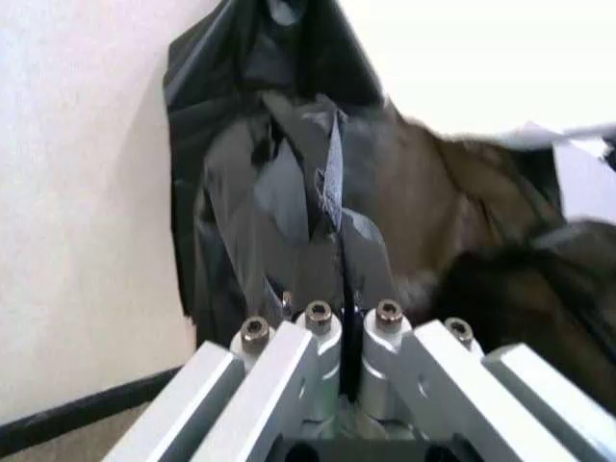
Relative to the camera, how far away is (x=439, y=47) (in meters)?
0.495

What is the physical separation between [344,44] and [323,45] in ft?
0.084

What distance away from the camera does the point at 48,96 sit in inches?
12.33

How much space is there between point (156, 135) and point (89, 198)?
4.00 inches

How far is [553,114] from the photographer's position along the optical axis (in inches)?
28.03

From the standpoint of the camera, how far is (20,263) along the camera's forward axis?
373 mm

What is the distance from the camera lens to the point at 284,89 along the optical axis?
38.3 cm

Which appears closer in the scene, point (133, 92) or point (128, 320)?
point (133, 92)

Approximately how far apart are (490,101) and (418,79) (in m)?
0.202

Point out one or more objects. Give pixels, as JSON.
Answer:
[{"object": "black film", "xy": [337, 221]}]

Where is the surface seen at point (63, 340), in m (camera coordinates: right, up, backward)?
(-0.361, -0.115, -0.444)

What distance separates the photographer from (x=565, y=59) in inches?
25.40

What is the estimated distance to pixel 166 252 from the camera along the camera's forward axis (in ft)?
1.494

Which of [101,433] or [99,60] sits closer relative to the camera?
[99,60]

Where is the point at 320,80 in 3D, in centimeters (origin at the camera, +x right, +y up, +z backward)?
(1.4, 14.9, -39.7)

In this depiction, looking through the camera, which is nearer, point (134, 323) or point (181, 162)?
point (181, 162)

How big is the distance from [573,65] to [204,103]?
776 mm

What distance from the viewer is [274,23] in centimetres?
34.9
